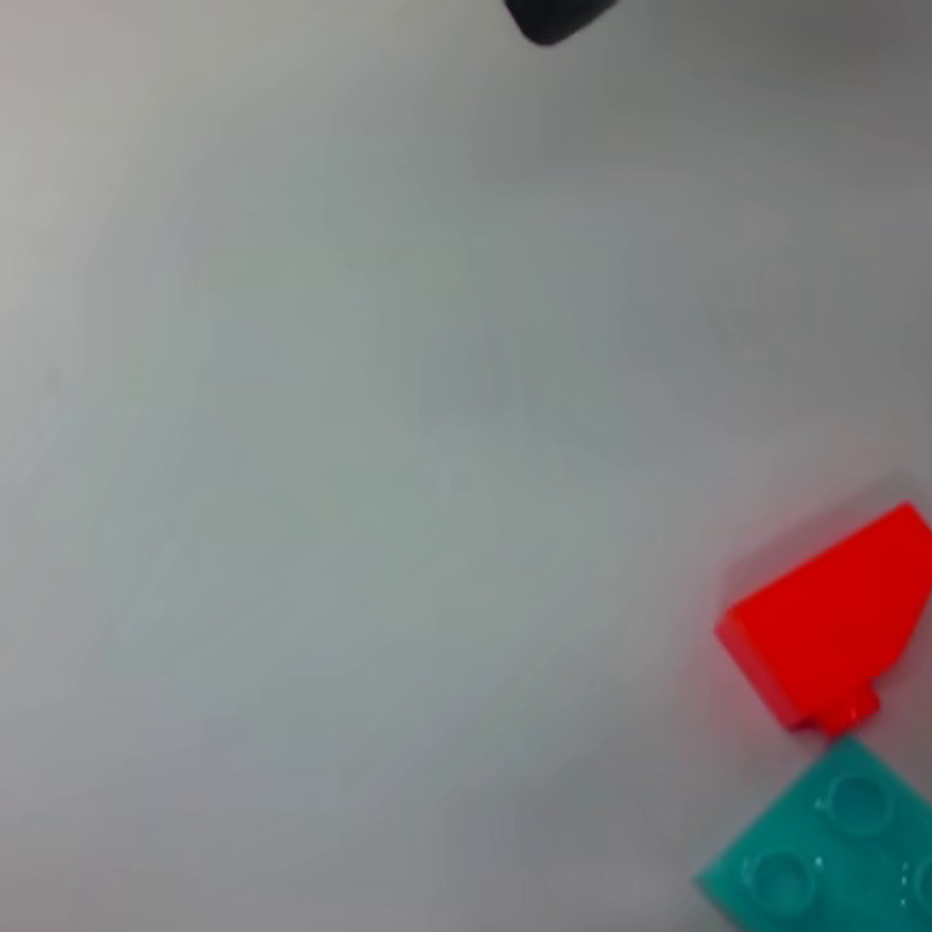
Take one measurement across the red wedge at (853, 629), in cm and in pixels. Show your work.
Actual size ~ 1.8 cm
Edges: (811, 558), (880, 674)
Size in the image = sqrt((880 - 811)**2 + (674 - 558)**2) = 135 px
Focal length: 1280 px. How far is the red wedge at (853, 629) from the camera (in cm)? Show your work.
Distance from the camera = focal length * actual size / size in the image = 1280 * 1.8 / 135 = 17.1 cm
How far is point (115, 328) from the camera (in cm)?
22.8
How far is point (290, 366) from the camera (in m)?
0.221
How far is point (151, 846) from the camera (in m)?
0.200
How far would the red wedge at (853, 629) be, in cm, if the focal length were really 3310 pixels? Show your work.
Distance from the camera = focal length * actual size / size in the image = 3310 * 1.8 / 135 = 44.1 cm
